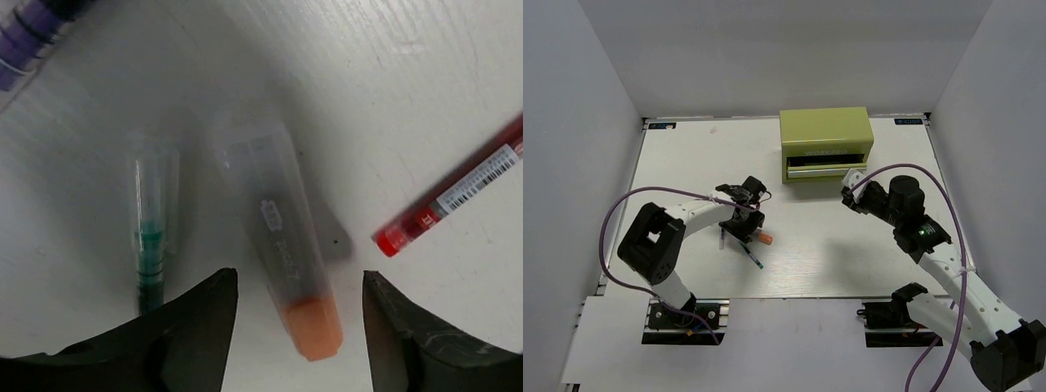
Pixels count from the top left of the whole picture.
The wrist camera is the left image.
[request] Need the left-right offset of the green-tipped pen at <151, 236> wrt the fingertips. Give it in centimetres.
[reply] Left 4.9 cm
[request] The red-white pen at <504, 163> is on the left or the right of the end effector?
[reply] Right
[request] Report the distance the red-white pen at <504, 163> lies ahead of the fingertips along the gripper's heading. Give it in centimetres.
[reply] 2.4 cm
